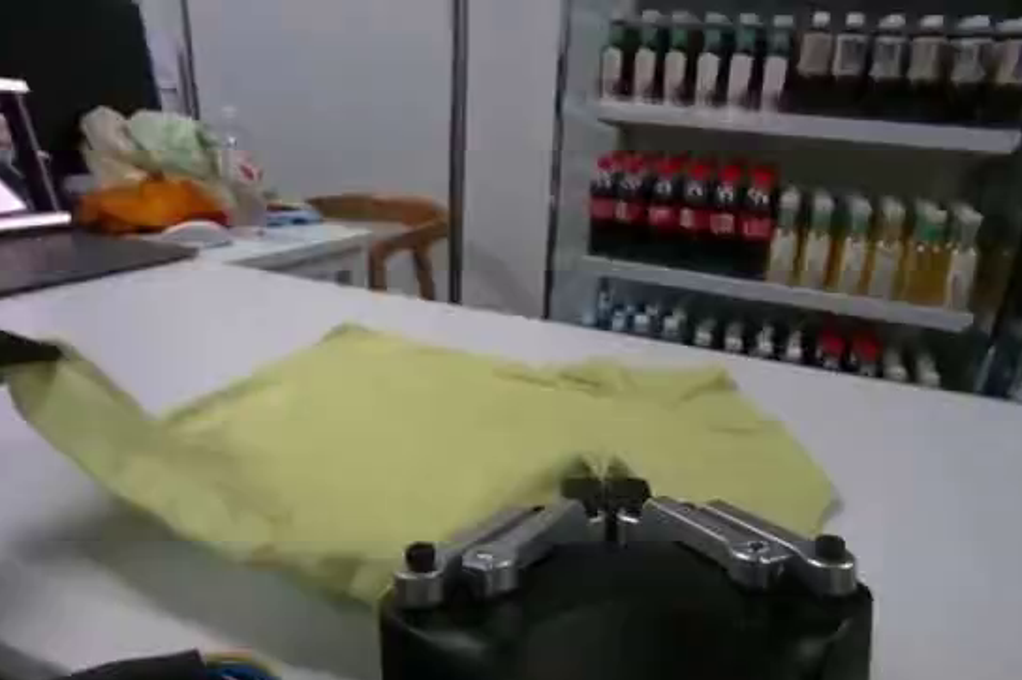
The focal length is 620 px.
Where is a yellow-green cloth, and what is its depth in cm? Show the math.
Position in the image: (387, 434)
Edge pixels: (105, 484), (783, 429)
Size in pixels = √((783 - 105)² + (484 - 429)²) = 680 px
Physical size ≈ 49.4 cm
Depth = focal length × physical size / size in pixels = 620 × 49.4 / 680 = 45.0 cm
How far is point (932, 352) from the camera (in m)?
1.49
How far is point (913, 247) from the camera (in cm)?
130.8
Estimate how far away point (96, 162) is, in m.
1.10
